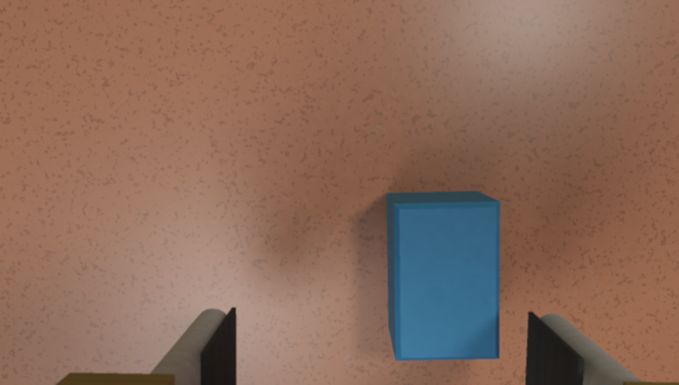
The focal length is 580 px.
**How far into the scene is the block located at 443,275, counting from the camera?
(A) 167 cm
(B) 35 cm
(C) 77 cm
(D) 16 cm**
(D)

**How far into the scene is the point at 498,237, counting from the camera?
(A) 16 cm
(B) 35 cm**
(A)

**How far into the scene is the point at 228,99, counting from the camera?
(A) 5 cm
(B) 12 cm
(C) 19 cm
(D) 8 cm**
(C)

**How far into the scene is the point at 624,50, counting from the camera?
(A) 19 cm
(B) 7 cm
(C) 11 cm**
(A)

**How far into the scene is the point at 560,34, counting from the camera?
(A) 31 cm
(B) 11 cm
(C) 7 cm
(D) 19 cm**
(D)

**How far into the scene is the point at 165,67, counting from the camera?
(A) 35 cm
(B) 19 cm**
(B)

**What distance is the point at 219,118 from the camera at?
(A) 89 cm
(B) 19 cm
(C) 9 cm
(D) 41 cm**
(B)

